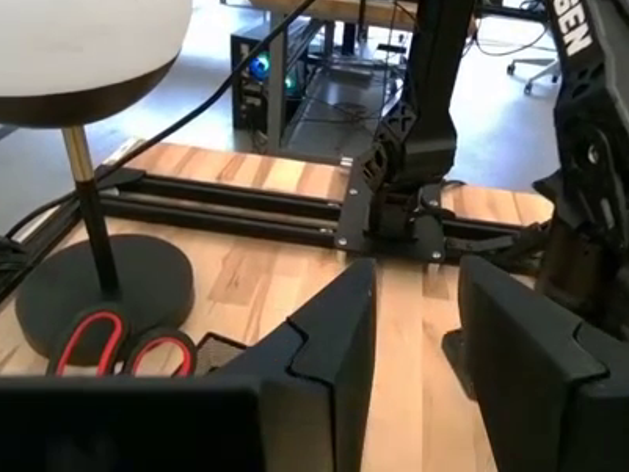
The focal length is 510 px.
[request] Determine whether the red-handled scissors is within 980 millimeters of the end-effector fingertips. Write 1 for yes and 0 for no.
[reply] 1
